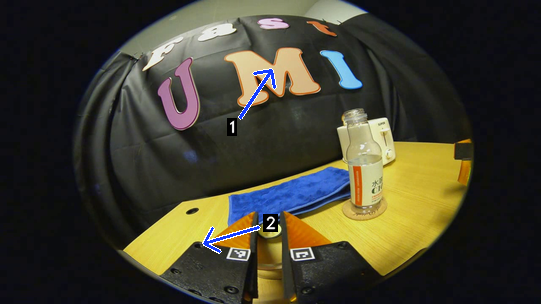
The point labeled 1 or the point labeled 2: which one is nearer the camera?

the point labeled 2

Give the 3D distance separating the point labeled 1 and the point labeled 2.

roughly 586 millimeters

